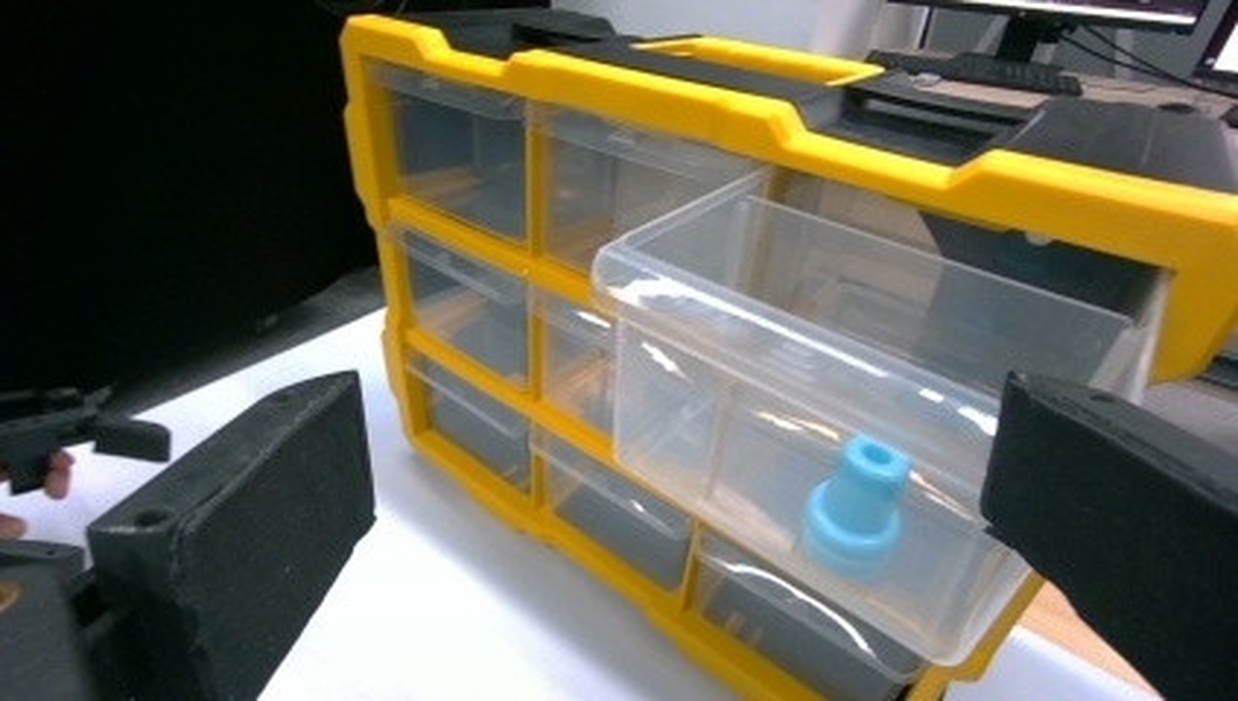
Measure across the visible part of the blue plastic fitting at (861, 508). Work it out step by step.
Actual span ≈ 2.1 cm
Edge pixels: (820, 488), (898, 527)
Apparent span = sqrt((898 - 820)^2 + (527 - 488)^2) = 87 px
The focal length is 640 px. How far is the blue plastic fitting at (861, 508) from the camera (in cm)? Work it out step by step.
Distance from the camera = focal length * actual span / apparent span = 640 * 2.1 / 87 = 15.4 cm
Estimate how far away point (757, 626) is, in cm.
34.8
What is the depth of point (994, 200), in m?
0.18
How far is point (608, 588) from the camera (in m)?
0.42
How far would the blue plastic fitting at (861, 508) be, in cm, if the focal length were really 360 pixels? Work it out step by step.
Distance from the camera = focal length * actual span / apparent span = 360 * 2.1 / 87 = 8.7 cm
